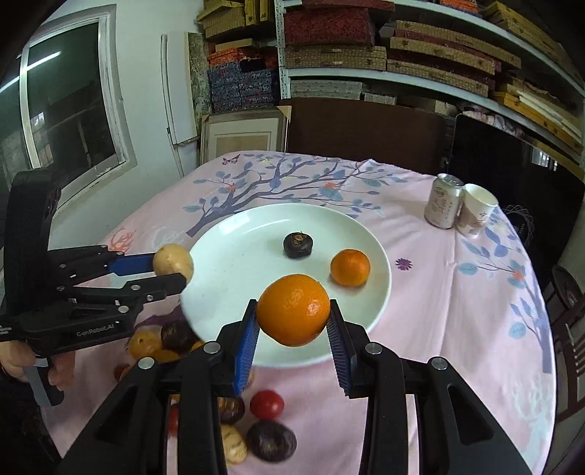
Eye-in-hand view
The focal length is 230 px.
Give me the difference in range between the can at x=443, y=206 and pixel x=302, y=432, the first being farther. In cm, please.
17.8
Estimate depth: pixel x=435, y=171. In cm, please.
92.0
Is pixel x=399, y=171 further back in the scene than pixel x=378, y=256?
yes
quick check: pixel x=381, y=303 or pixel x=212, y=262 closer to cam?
pixel x=381, y=303
